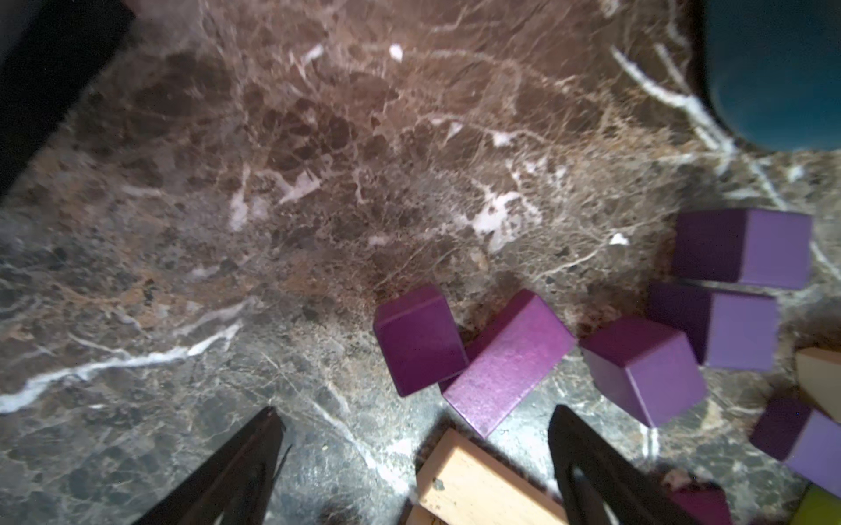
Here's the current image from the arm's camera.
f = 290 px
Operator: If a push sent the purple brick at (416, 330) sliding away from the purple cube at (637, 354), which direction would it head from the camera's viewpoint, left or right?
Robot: Left.
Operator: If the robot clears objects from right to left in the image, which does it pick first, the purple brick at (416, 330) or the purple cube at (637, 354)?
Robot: The purple cube.
